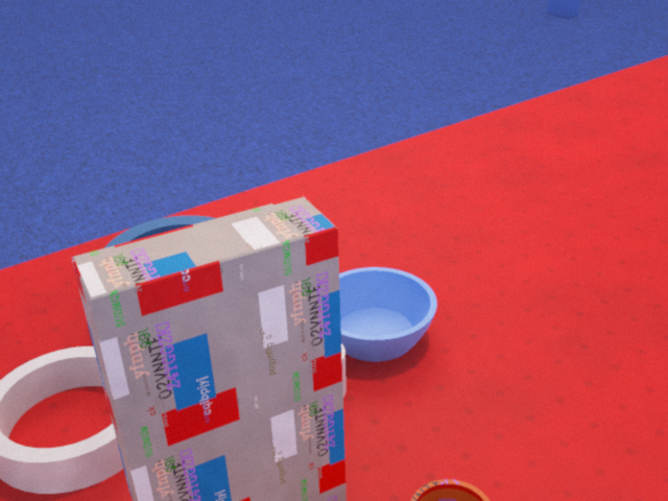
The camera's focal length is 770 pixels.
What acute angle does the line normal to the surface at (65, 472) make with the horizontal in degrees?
approximately 0°
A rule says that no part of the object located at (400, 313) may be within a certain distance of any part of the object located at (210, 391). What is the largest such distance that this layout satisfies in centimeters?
approximately 8 cm
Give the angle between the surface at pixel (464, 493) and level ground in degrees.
approximately 87°
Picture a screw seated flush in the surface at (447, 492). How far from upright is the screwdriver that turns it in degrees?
approximately 88°
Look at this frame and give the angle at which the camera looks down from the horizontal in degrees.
approximately 32°
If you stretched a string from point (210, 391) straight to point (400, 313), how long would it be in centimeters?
approximately 23 cm
